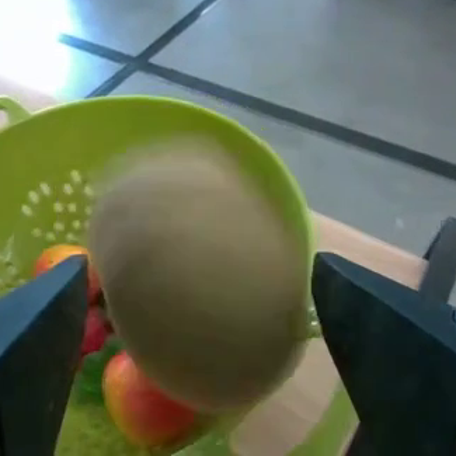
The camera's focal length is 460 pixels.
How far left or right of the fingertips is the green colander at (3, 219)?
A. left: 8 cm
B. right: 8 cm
A. left: 8 cm
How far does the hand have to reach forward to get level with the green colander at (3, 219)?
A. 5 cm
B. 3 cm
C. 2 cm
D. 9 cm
D. 9 cm
